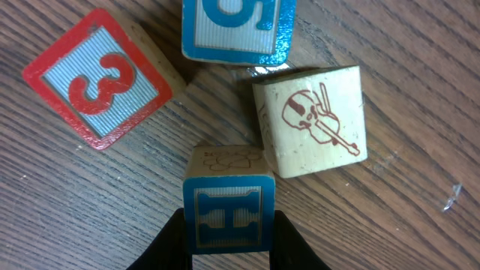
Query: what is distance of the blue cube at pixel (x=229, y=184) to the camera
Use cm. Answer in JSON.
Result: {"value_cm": 7.8}
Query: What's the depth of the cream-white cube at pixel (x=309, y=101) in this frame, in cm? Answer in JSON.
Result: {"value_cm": 7.3}
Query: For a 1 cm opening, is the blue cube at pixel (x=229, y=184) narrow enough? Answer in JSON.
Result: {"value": false}
